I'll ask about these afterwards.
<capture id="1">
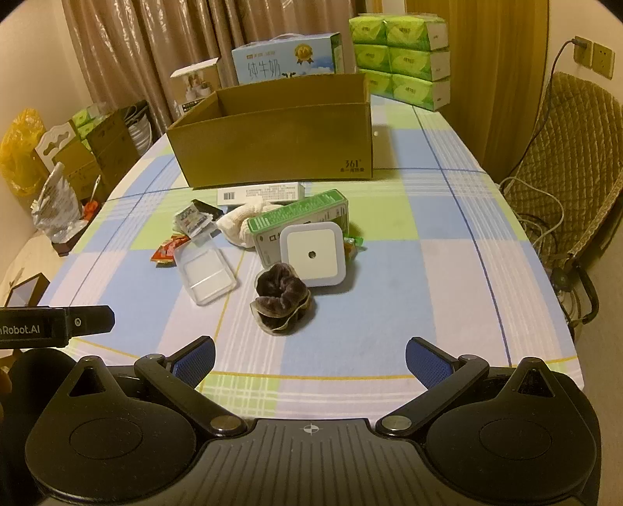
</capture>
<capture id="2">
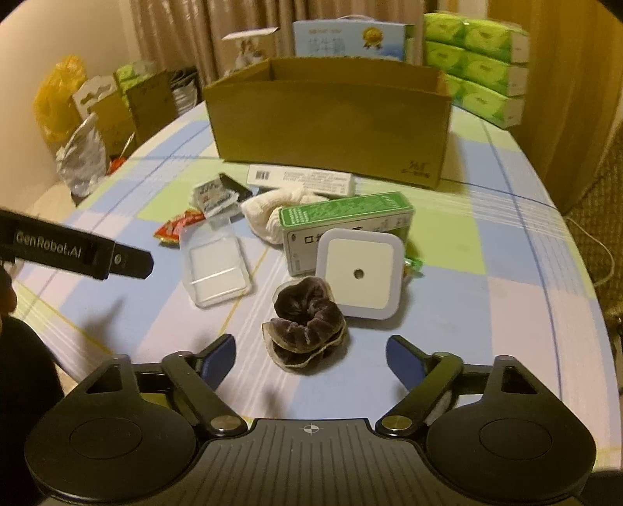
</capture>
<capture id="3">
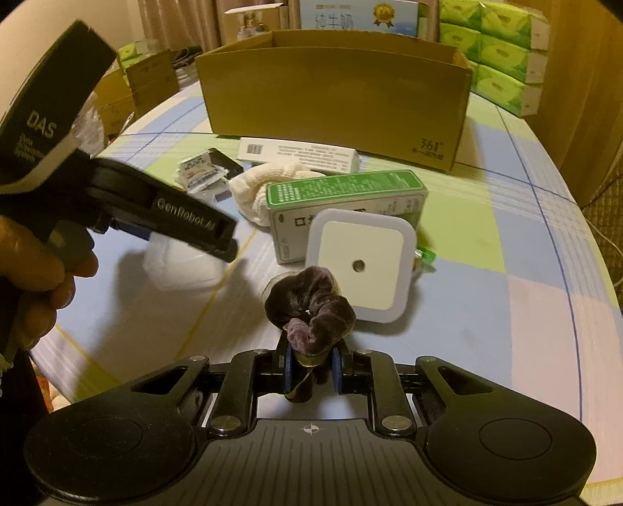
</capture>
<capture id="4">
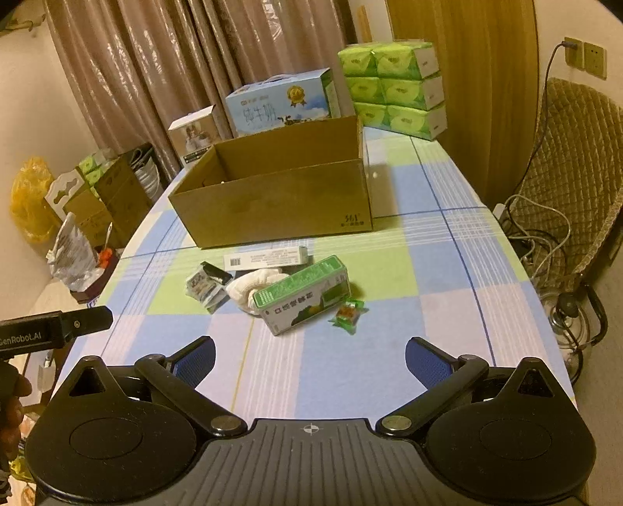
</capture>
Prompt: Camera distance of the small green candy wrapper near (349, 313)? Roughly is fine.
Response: 14 in.

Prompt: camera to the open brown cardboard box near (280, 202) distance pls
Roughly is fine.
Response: 17 in.

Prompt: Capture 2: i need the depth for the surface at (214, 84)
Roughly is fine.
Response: 14 in.

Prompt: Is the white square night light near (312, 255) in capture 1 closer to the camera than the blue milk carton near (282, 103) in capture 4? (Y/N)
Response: Y.

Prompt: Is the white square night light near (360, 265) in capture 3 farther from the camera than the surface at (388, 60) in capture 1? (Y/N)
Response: N.

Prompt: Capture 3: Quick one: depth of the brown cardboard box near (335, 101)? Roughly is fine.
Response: 11 in.

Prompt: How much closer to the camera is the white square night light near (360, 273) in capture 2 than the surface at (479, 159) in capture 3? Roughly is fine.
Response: 4 in.

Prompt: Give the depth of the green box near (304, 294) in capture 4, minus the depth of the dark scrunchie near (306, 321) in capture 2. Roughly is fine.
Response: 5 in.

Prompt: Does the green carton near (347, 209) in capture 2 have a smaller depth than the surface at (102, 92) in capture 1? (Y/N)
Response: Y.

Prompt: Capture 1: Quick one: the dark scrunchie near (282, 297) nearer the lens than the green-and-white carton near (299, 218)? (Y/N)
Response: Y.

